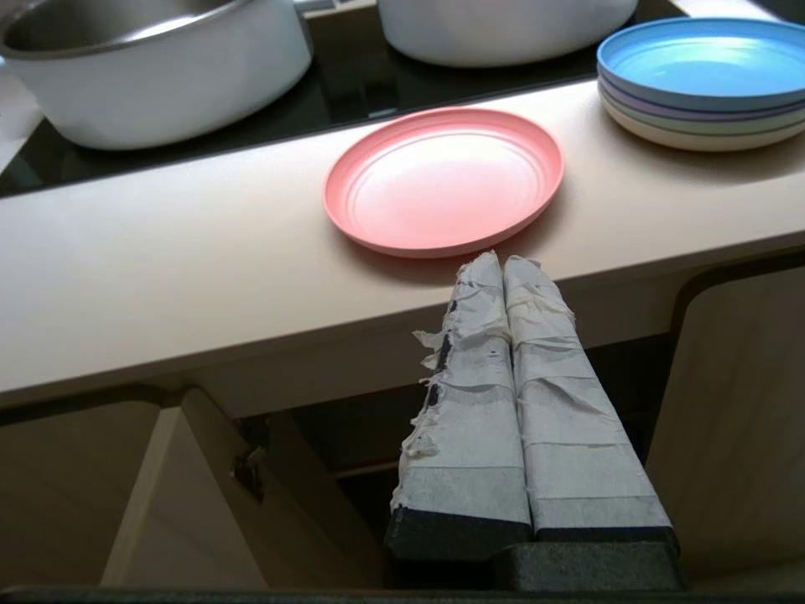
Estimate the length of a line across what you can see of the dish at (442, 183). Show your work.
Physical span ≈ 19.3 cm
Opposite edges: (323, 195), (563, 171)
Span in the image = √((563 - 323)² + (195 - 171)²) = 241 px
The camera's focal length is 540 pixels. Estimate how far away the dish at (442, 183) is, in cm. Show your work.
Depth = focal length × physical span / span in the image = 540 × 19.3 / 241 = 43.2 cm
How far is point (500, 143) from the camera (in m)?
0.484
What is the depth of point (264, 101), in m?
0.578
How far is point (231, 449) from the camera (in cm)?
44.3
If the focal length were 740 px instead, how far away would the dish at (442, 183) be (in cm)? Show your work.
Depth = focal length × physical span / span in the image = 740 × 19.3 / 241 = 59.3 cm
